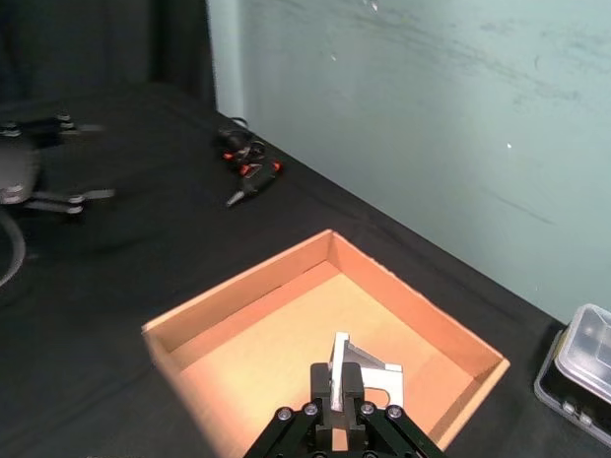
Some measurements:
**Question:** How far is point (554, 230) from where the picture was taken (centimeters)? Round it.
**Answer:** 62

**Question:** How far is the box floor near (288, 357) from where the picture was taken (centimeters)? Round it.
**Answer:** 33

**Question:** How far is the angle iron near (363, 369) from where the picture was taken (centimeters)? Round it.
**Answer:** 15

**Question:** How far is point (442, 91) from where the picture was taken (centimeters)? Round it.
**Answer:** 67

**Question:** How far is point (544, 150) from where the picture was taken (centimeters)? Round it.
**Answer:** 59

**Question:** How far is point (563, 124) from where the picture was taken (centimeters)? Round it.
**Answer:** 56

